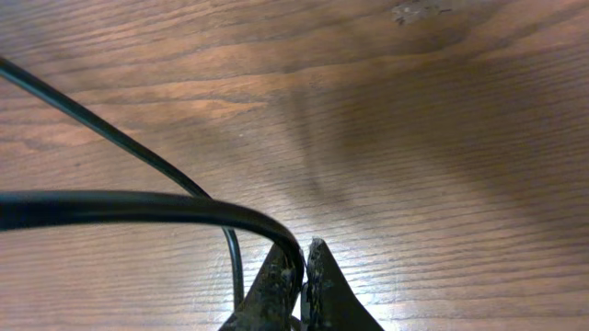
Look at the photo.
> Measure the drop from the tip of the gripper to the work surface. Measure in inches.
4.4 inches
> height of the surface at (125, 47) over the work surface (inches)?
0.0 inches
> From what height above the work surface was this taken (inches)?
8.2 inches
